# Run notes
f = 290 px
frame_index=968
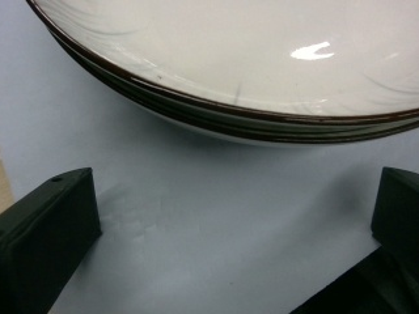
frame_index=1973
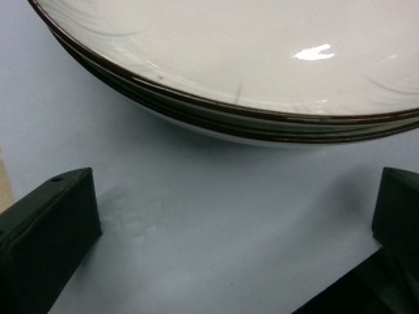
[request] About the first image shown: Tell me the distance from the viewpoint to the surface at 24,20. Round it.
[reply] about 13 cm
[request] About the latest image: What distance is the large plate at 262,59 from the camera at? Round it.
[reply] about 11 cm
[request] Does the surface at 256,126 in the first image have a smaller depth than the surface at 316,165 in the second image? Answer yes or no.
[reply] yes
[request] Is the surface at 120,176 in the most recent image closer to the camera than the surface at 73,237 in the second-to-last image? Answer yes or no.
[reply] no
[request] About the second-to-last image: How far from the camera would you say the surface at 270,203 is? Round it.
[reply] about 10 cm
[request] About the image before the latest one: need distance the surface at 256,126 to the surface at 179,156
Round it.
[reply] about 5 cm
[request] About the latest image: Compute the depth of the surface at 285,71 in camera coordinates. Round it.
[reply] about 11 cm
